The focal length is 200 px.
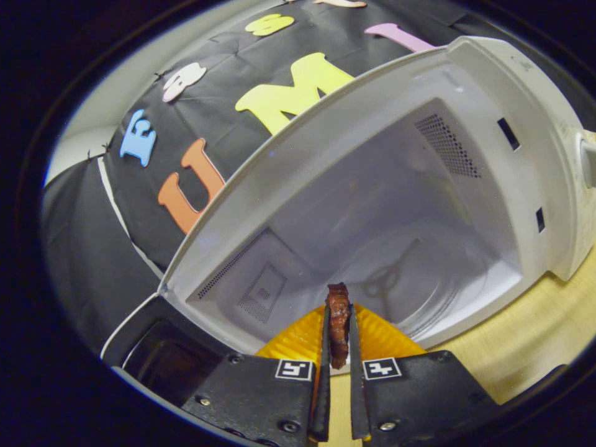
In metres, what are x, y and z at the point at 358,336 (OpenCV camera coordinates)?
(0.029, 0.068, 0.085)

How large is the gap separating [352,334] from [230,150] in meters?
0.605

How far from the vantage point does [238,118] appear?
520 mm

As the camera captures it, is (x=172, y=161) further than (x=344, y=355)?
Yes

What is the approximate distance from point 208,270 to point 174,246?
0.688m

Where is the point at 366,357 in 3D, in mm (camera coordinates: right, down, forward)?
(27, 68, 65)

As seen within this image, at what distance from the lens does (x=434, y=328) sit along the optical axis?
13.4cm

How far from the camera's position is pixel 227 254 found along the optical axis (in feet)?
0.371

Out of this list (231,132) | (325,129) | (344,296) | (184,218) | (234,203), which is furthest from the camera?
(184,218)

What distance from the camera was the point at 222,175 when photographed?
56.3 centimetres

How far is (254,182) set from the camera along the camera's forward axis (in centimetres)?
9.1

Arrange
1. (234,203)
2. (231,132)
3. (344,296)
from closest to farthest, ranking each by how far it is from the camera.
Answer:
1. (234,203)
2. (344,296)
3. (231,132)

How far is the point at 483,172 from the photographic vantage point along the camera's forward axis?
83 mm

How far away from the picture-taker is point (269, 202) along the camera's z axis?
0.310 feet

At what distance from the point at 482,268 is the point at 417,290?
0.290ft

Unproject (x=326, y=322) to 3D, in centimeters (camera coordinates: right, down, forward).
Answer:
(1.5, 6.9, 10.7)

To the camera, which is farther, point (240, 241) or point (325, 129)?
point (240, 241)

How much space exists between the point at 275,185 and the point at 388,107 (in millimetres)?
65

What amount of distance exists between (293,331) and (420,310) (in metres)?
0.161

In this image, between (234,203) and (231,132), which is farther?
(231,132)

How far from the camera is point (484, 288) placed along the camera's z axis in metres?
0.118

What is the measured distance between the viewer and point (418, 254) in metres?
0.241
